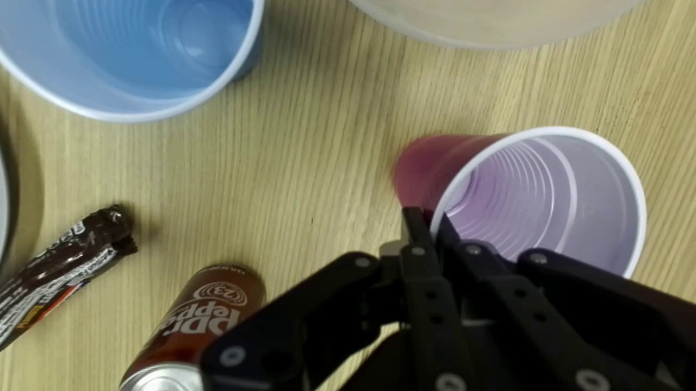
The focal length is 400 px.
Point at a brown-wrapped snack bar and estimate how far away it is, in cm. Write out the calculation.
Pixel: (98, 242)
Edge pixels: (42, 252), (72, 294)
Apparent size = sqrt((72 - 42)**2 + (294 - 252)**2) = 52 px
Actual size ~ 3.3 cm
Distance from the camera = focal length * actual size / apparent size = 400 * 3.3 / 52 = 25.4 cm
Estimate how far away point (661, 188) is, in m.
0.285
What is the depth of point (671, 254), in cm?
29.8
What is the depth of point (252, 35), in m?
0.132
